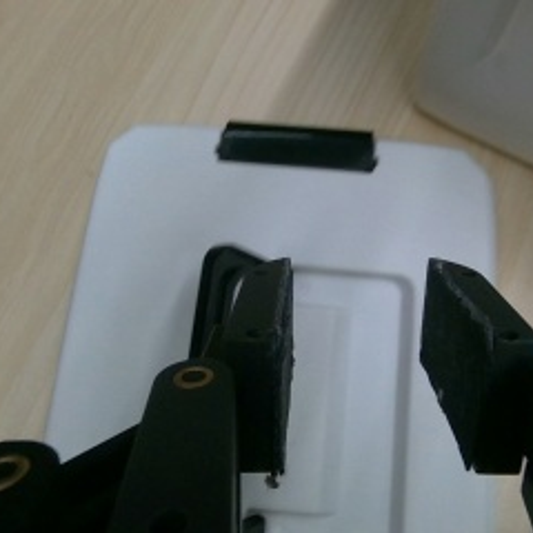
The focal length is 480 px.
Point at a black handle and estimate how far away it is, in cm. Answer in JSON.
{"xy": [216, 292], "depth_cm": 18.5}
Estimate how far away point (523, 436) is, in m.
0.08
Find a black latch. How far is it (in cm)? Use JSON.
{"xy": [298, 145], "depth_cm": 21.2}
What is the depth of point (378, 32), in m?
0.26
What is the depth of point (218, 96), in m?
0.25
